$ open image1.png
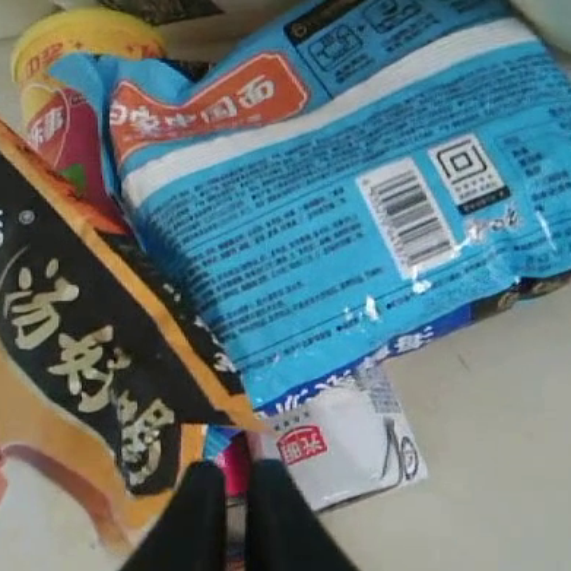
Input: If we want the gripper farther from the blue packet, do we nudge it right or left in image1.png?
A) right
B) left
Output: B
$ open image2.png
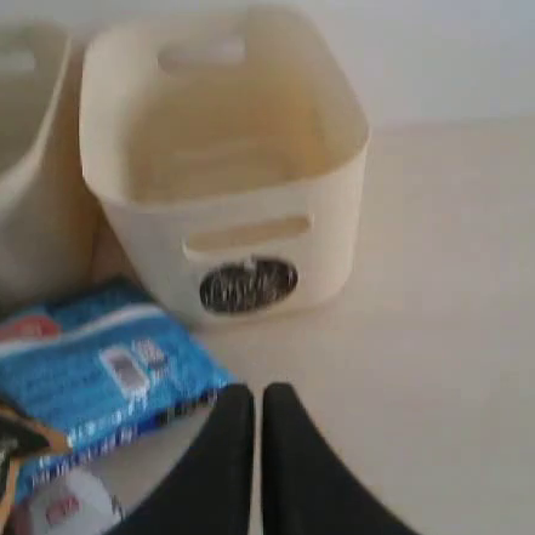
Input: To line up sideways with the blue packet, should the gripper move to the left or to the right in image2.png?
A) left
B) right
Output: A
